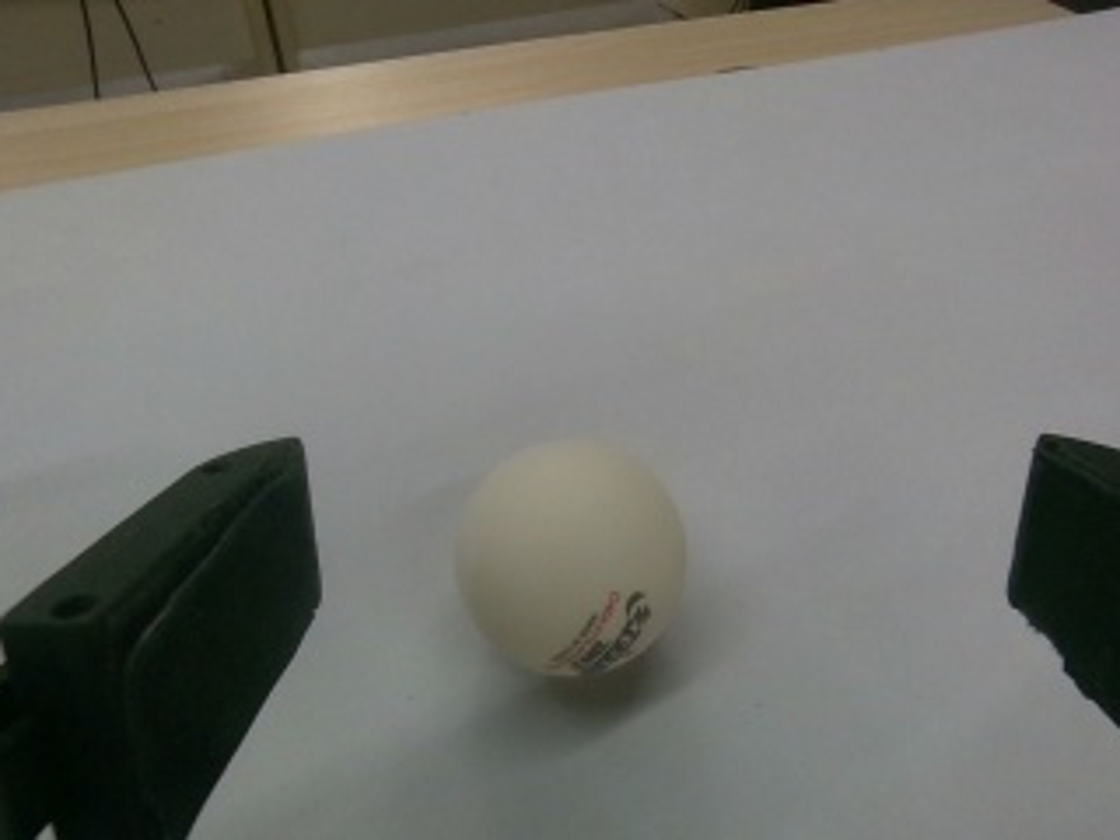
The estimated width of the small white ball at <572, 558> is 38 mm.
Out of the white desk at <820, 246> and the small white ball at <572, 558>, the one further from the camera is the white desk.
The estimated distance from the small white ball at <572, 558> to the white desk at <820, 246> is 158 mm.
